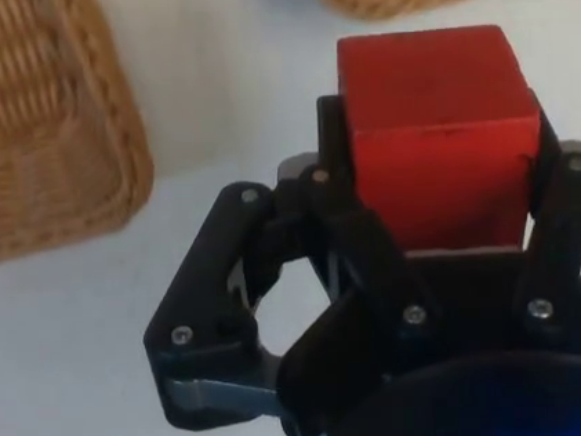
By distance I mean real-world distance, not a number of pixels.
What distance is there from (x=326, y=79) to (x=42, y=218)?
0.530ft

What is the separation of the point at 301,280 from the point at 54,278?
0.486ft

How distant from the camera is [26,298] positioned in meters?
0.510

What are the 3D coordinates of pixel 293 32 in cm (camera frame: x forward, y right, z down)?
(43.1, 0.2, -9.4)

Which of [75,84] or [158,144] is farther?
[158,144]

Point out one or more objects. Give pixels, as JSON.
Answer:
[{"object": "cube", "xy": [438, 134]}]

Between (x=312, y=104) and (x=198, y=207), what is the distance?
0.299ft

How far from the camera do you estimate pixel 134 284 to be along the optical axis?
0.514 meters

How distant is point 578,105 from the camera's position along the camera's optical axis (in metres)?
0.476

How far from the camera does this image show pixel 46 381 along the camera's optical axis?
55.2cm

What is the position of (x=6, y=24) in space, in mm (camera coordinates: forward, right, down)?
(403, -132, -90)

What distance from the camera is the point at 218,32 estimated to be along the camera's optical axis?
42.7 cm

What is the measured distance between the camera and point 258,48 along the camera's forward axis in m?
0.434

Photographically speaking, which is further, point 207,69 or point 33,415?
point 33,415

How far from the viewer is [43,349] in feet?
1.758

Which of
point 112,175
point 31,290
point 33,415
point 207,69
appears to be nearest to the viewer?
point 112,175

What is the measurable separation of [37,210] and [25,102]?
2.14 inches

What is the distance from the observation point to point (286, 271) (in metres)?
0.522
